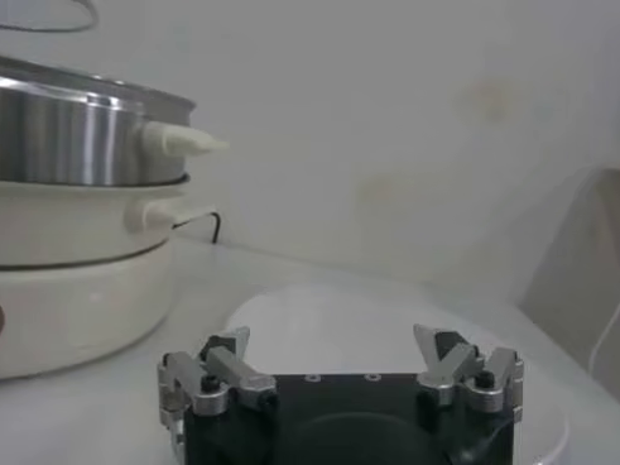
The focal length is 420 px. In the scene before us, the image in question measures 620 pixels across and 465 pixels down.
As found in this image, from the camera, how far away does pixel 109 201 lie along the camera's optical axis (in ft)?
0.979

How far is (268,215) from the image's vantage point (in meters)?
0.732

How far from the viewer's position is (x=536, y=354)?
0.516 metres

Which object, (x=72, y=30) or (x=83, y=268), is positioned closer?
(x=83, y=268)

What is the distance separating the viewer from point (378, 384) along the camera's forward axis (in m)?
0.157

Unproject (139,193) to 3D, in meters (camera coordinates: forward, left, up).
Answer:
(0.316, 0.129, 0.029)

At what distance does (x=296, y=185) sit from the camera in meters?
0.720

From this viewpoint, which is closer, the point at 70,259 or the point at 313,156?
the point at 70,259

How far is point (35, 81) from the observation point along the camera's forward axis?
0.257 meters

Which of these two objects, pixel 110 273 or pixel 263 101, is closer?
pixel 110 273

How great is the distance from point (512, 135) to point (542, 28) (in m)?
0.169

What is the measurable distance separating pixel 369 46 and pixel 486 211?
0.337 metres

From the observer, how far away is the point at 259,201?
728mm

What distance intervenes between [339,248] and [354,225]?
0.048 m

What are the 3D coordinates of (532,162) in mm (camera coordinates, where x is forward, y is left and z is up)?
(688, -371, 117)

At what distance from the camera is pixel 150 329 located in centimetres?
37.9

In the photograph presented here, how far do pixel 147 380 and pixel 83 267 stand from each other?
0.102 metres
